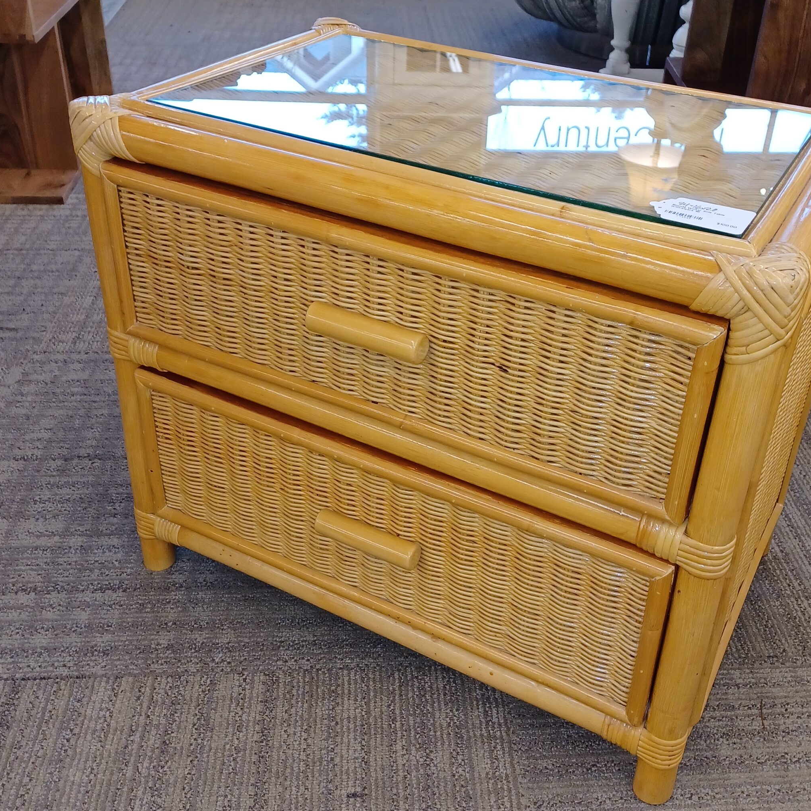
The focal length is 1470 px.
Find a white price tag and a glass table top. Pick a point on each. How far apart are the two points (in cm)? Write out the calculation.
White price tag: pixel (705, 215), depth ≈ 111.2 cm
Glass table top: pixel (518, 127), depth ≈ 126.9 cm
Gap in the image plane ≈ 16.5 cm
Depth gap = 126.9 - 111.2 = 15.7 cm
Straight-line distance = √(gap in the image plane² + depth gap²) = √(16.5² + 15.7²) = 22.8 cm
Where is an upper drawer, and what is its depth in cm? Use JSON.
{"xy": [428, 338], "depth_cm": 119.0}
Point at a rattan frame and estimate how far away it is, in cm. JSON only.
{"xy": [515, 235], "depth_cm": 110.9}
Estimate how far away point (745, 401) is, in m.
1.089
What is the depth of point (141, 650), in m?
1.422
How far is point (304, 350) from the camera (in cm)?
126.6
